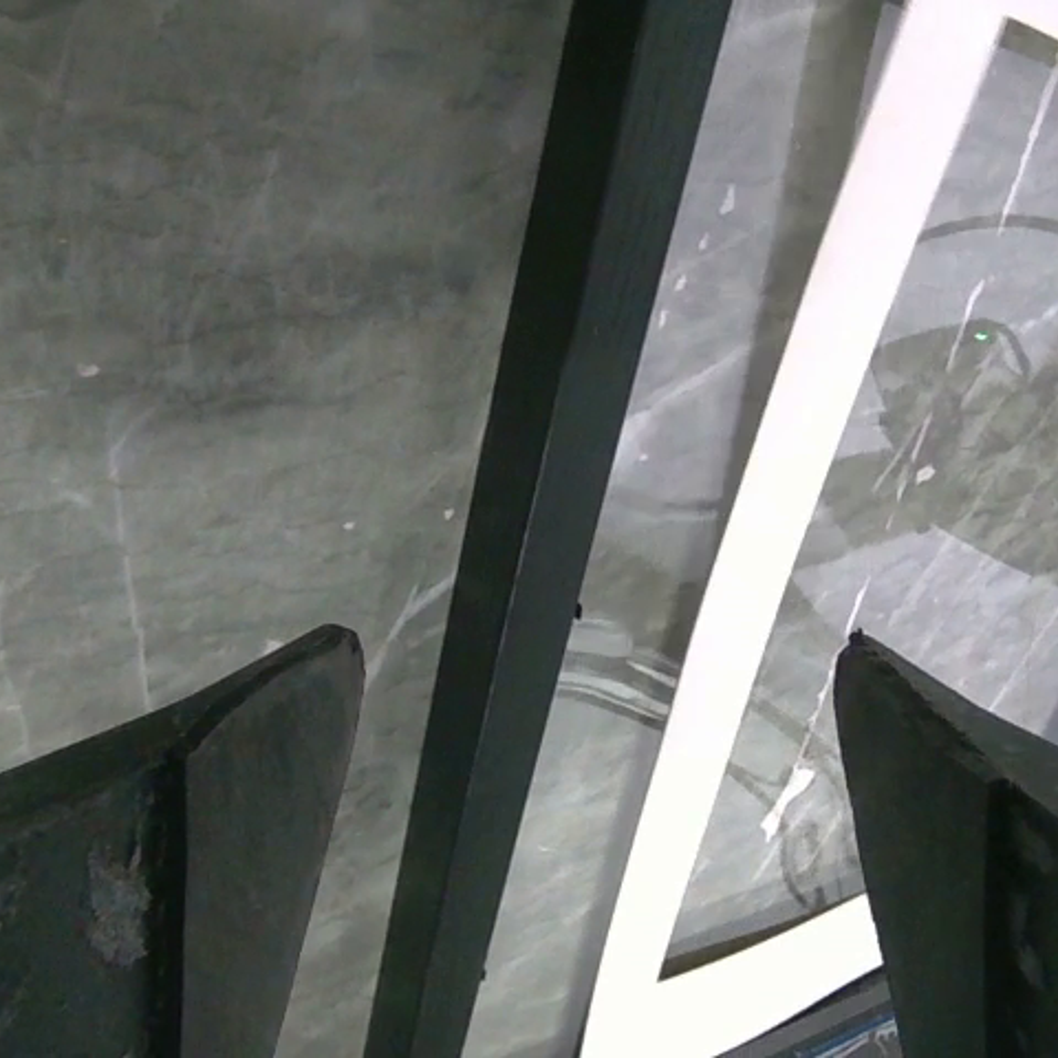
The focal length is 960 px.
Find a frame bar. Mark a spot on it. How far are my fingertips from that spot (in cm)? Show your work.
Where the fingertips would meet: at (593, 646), depth ≈ 14.9 cm
Frame bar: at (638, 42), depth ≈ 17.3 cm
Forward = object depth - fingertip depth = 17.3 - 14.9 = 2.4 cm
Right of the fingertips ≈ 0.7 cm
Down from the fingertips ≈ -10.7 cm
Total distance = √(forward² + right² + down²) = √(2.4² + 0.7² + (-10.7)²) = 11.0 cm
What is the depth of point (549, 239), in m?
0.192
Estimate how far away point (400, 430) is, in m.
0.202
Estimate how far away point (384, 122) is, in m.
0.172
